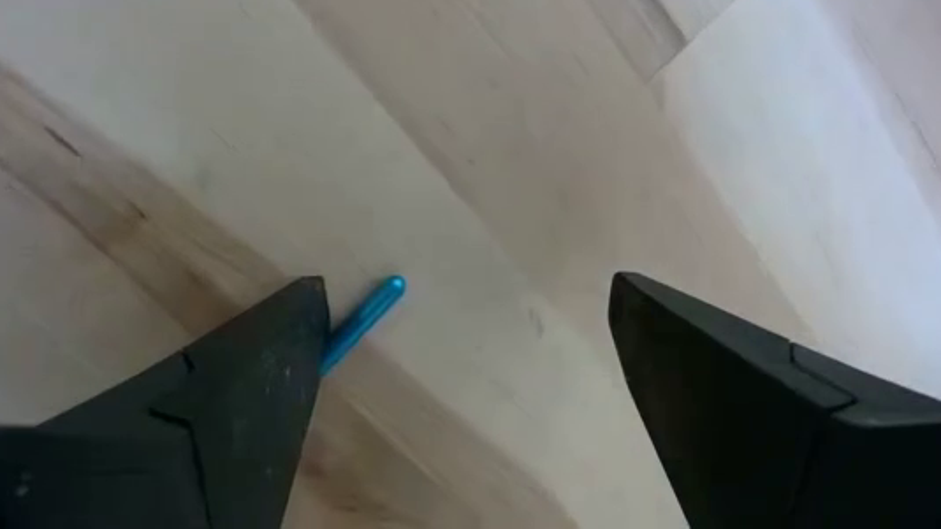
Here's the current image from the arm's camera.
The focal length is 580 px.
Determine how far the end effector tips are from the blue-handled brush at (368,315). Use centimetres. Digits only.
2
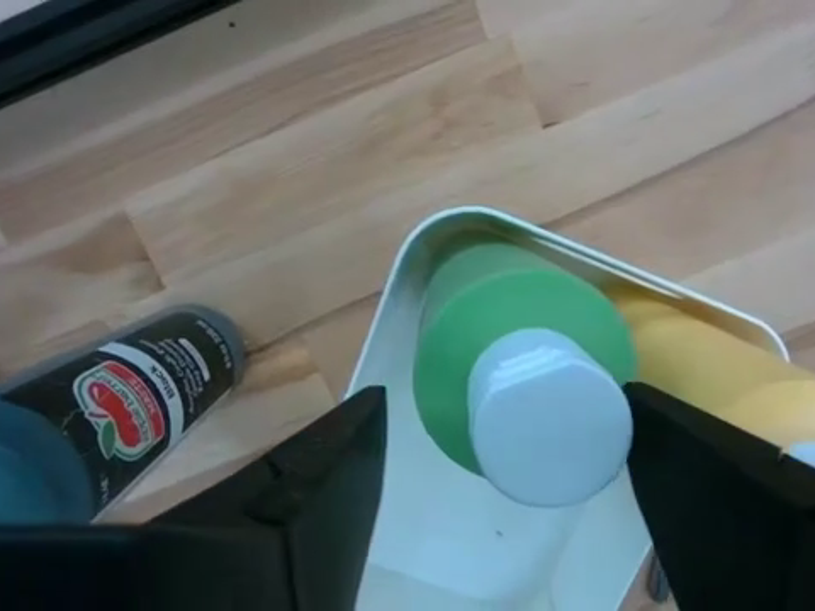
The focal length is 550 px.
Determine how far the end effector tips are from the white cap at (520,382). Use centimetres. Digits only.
2
